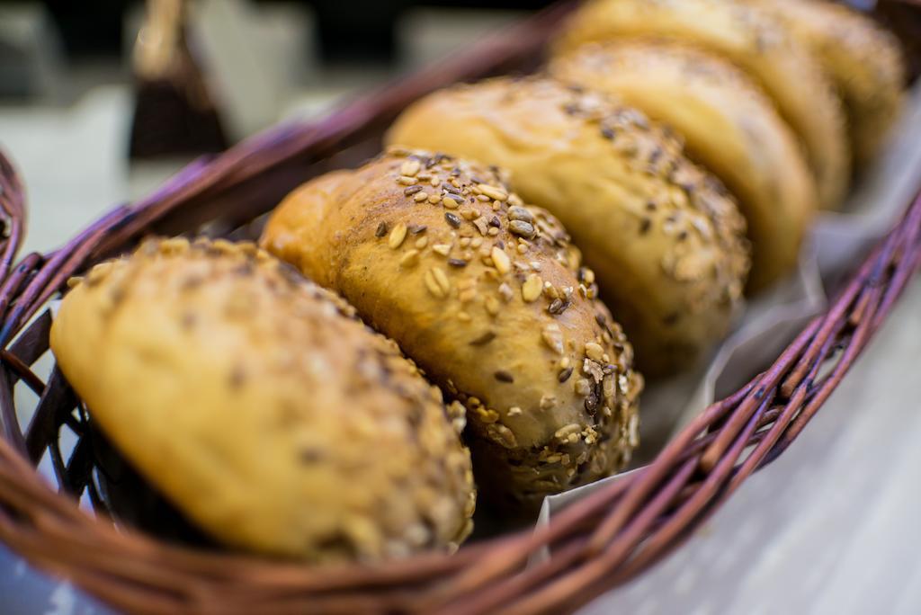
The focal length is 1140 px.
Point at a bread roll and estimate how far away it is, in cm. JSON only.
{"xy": [264, 405], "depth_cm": 23.5}
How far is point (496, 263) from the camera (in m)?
0.300
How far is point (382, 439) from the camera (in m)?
0.245
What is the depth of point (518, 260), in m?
0.306
